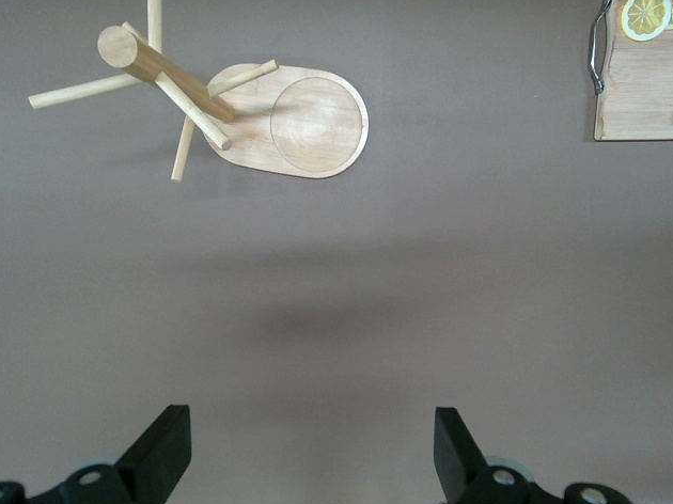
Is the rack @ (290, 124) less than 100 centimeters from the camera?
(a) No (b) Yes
(b) Yes
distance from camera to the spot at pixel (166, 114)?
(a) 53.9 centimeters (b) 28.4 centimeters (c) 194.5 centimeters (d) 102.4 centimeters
(a) 53.9 centimeters
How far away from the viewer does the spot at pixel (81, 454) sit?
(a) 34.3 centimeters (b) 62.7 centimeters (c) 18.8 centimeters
(b) 62.7 centimeters
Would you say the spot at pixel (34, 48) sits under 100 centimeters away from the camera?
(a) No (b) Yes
(b) Yes
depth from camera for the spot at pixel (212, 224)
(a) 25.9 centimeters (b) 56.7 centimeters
(b) 56.7 centimeters
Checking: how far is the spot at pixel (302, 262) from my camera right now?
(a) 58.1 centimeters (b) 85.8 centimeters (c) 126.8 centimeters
(a) 58.1 centimeters
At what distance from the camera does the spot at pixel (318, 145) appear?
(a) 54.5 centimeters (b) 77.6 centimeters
(a) 54.5 centimeters
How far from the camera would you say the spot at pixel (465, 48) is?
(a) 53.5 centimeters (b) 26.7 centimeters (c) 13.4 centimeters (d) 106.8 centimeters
(a) 53.5 centimeters
